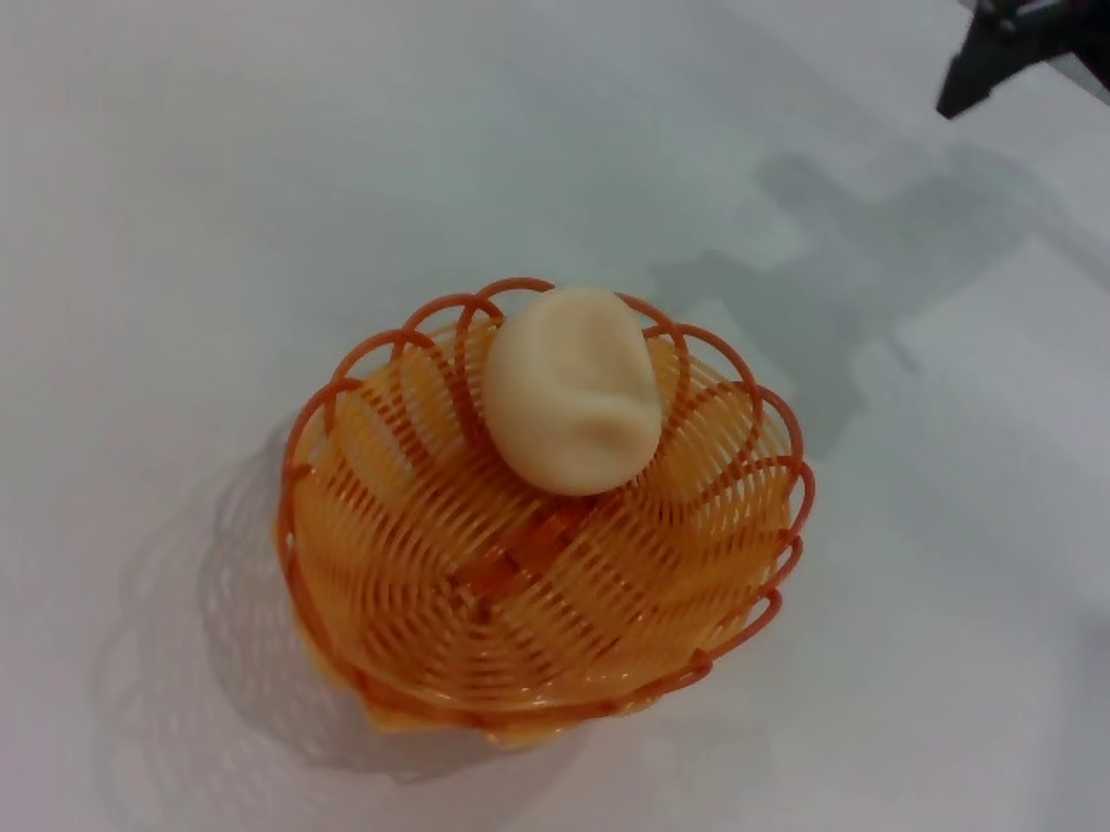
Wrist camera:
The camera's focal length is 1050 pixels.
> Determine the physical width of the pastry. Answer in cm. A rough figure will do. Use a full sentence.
Edge to edge, the pastry spans 5 cm.
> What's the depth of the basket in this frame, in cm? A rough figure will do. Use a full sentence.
In camera coordinates, the basket has a depth of 28 cm.
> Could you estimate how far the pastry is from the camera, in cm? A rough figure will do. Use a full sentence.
Along the camera's viewing axis, the pastry is 30 cm out.
